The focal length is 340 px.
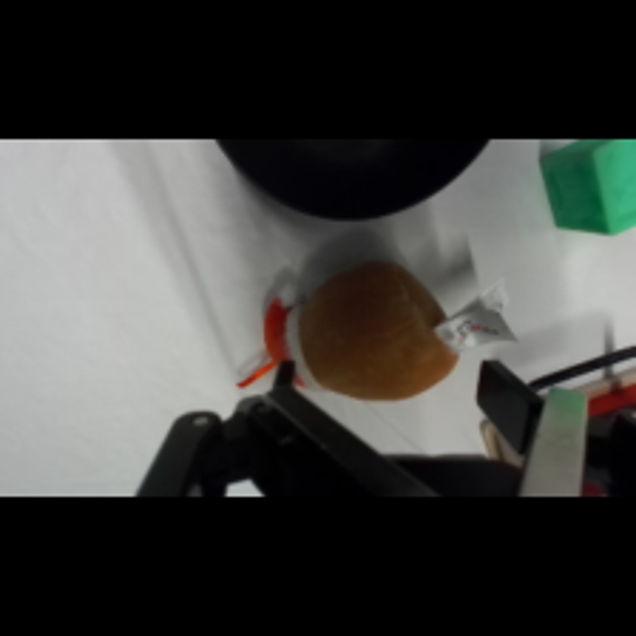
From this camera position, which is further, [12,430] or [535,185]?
[12,430]

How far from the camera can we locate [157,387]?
0.300 meters

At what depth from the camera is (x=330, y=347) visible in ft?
0.687

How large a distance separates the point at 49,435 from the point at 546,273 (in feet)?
1.482

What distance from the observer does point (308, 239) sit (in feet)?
0.862

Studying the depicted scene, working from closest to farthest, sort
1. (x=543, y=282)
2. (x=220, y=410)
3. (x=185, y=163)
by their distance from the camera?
(x=185, y=163) < (x=543, y=282) < (x=220, y=410)

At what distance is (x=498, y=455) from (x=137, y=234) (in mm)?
361

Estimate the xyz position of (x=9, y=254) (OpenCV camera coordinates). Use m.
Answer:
(-0.236, -0.052, 0.262)

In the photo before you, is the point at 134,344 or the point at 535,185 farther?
the point at 134,344

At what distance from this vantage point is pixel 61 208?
0.829ft

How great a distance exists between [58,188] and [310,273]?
193 mm

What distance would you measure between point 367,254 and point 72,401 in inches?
11.26

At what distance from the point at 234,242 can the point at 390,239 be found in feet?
0.392

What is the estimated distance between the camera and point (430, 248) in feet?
0.871

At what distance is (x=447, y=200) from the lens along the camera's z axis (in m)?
0.255

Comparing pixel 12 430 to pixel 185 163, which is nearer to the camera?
pixel 185 163

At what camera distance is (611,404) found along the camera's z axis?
30.0 cm

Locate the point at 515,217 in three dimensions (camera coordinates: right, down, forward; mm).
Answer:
(148, -80, 259)

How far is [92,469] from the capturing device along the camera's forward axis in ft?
1.070

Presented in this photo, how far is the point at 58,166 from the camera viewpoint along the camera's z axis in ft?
0.799

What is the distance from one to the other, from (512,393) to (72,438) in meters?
0.361

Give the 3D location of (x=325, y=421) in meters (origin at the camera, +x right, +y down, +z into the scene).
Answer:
(0.002, 0.027, 0.093)

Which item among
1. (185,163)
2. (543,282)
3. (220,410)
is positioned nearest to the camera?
(185,163)
